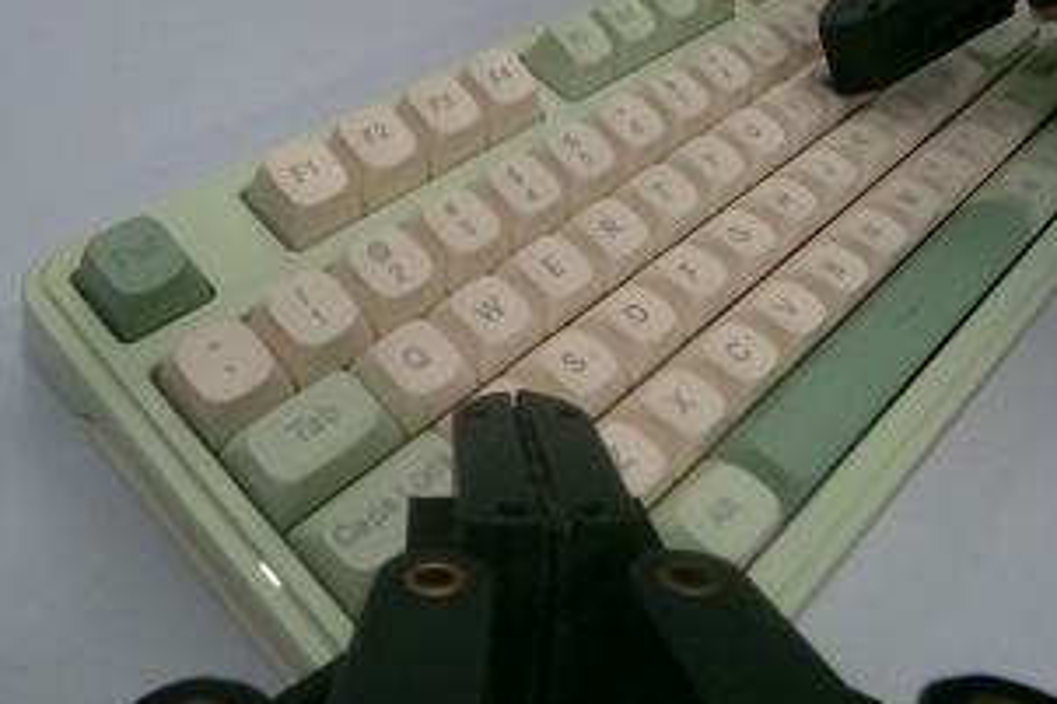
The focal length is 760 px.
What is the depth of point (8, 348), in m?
0.168
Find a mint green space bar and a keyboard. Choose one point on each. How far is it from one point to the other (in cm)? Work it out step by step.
Mint green space bar: pixel (764, 467), depth ≈ 13.7 cm
Keyboard: pixel (684, 243), depth ≈ 16.7 cm
Gap across the image ≈ 4.8 cm
Depth gap = 16.7 - 13.7 = 3.0 cm
Distance = sqrt(gap across the image^2 + depth gap^2) = sqrt(4.8^2 + 3.0^2) = 5.7 cm
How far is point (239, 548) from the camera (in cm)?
12.3
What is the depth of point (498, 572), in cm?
7.6
